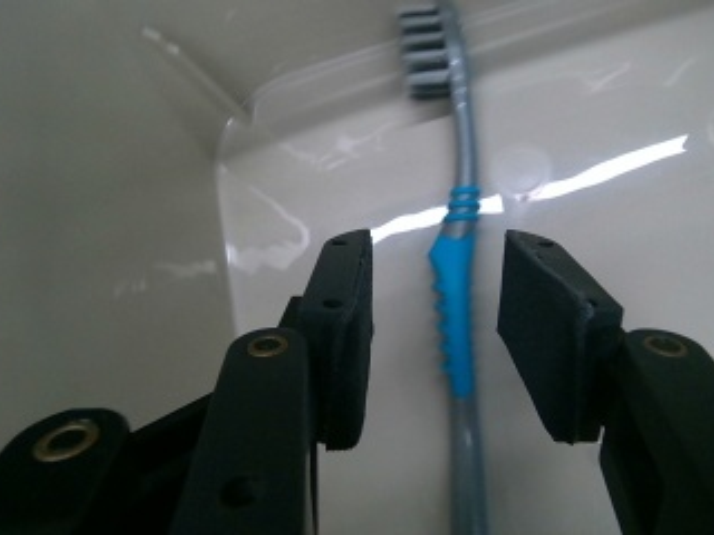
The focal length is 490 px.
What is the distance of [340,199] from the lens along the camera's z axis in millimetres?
141

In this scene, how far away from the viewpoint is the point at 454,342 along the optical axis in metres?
0.122

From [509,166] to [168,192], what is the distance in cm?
9.3

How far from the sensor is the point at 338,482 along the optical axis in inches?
4.98

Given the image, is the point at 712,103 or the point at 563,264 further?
the point at 712,103

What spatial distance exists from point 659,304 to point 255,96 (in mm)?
129

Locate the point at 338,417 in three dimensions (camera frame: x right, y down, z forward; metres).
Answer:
(-0.003, 0.024, 0.077)

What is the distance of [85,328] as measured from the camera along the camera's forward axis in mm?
102

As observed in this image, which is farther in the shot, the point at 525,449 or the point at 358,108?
the point at 358,108

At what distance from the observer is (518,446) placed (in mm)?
116

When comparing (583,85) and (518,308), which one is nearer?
(518,308)

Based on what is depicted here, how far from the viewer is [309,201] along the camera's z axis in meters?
0.144

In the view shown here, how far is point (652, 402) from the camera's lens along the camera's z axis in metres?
0.057

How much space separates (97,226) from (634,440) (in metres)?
0.110

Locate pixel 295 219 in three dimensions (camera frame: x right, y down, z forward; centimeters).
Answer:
(-1.7, -1.4, 14.4)

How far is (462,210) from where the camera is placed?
128mm

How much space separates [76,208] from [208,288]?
0.043 meters

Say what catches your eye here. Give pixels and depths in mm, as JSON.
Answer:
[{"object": "toothbrush", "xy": [456, 324], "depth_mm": 122}]
